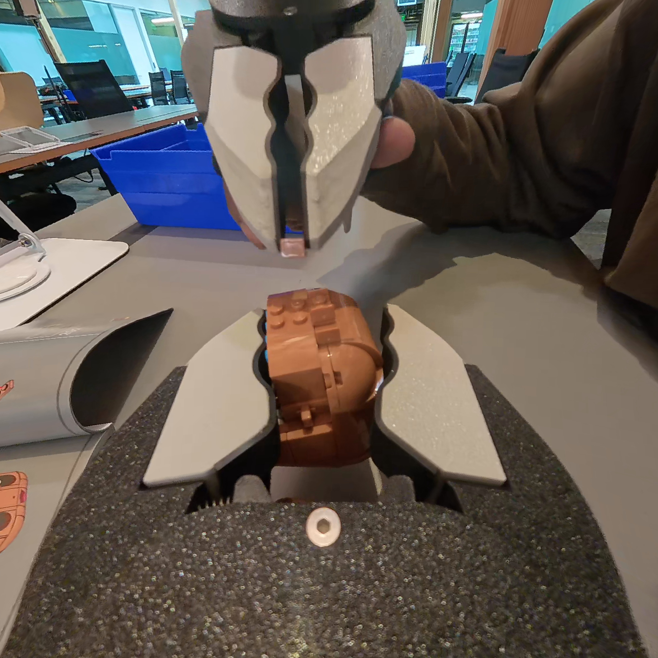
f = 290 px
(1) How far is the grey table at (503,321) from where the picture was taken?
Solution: 10.1 in
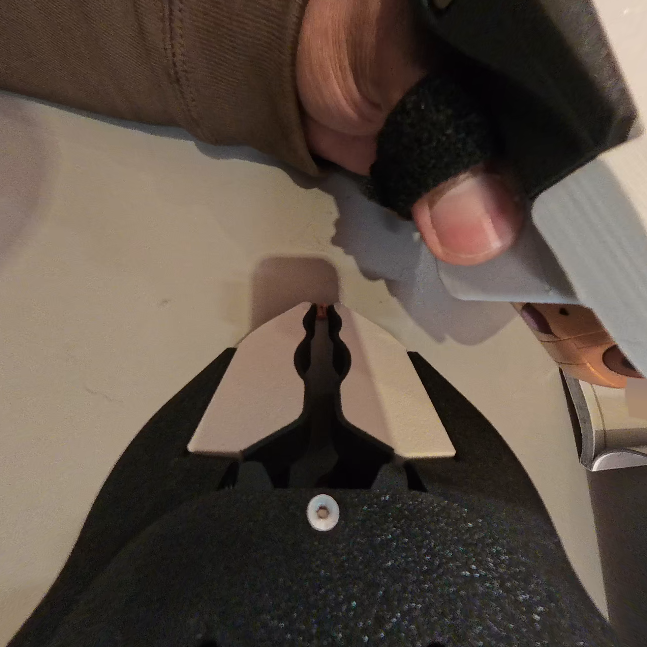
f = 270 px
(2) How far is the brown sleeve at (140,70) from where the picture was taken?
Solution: 4.8 in
